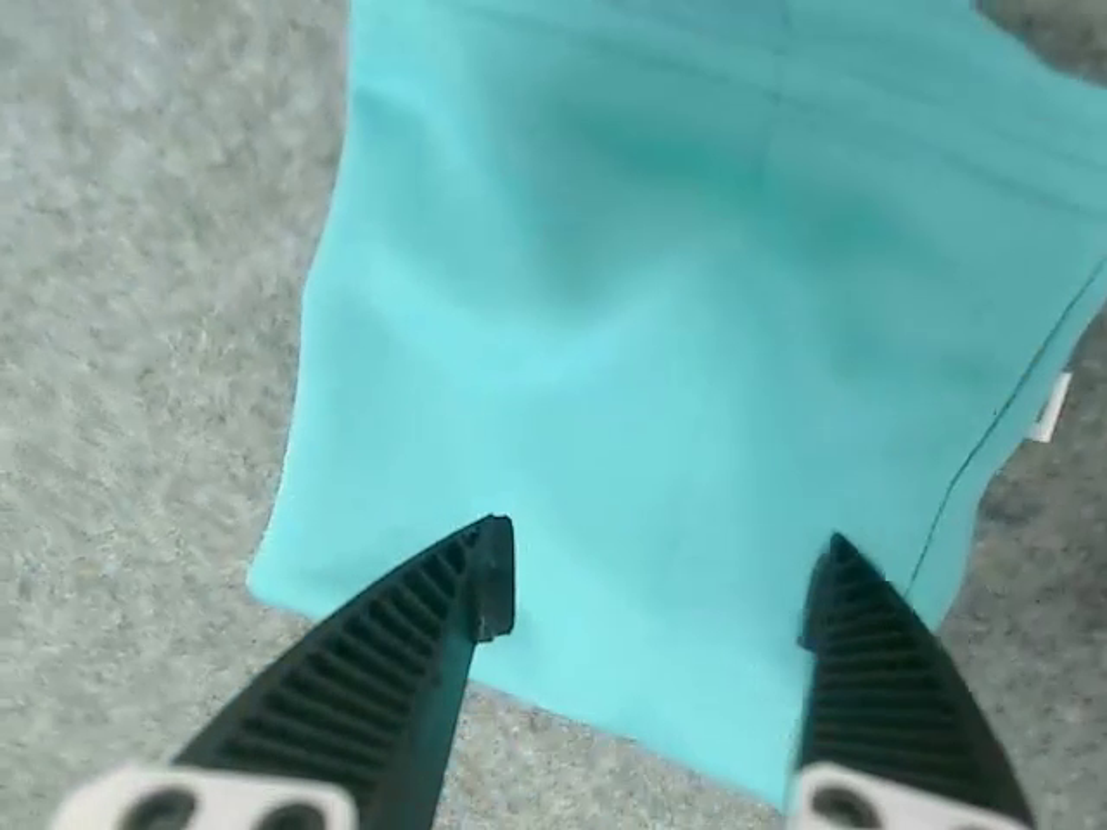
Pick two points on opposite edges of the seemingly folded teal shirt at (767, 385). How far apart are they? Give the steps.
Real size ≈ 16.5 cm
Edge pixels: (303, 302), (1028, 432)
Size in the image = sqrt((1028 - 303)^2 + (432 - 302)^2) = 737 px
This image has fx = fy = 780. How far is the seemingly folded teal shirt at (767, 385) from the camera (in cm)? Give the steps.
Depth = focal length * real size / size in the image = 780 * 16.5 / 737 = 17.5 cm
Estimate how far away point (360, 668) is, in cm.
9.4
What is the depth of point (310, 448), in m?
0.20
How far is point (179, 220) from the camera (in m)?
0.19
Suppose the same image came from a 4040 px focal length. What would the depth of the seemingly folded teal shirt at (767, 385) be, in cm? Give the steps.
Depth = focal length * real size / size in the image = 4040 * 16.5 / 737 = 90.4 cm
